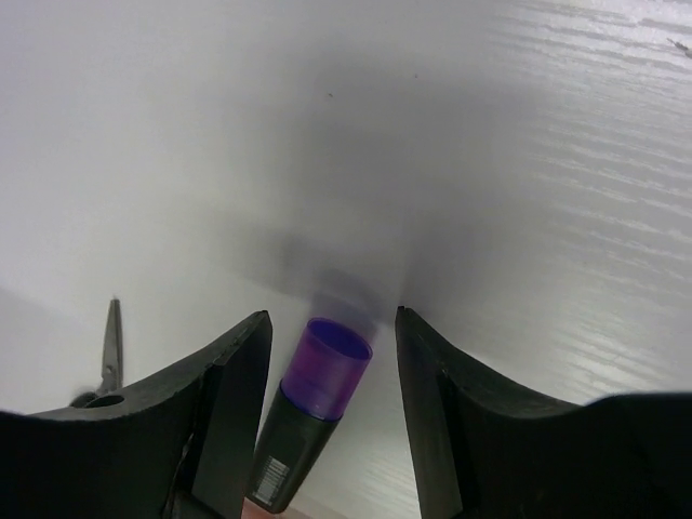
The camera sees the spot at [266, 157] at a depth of 14.8 cm.
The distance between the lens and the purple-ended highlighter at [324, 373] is 14.9 cm.
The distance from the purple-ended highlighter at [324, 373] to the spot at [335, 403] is 1.4 cm.
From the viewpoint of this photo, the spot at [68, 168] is 18.0 cm away.
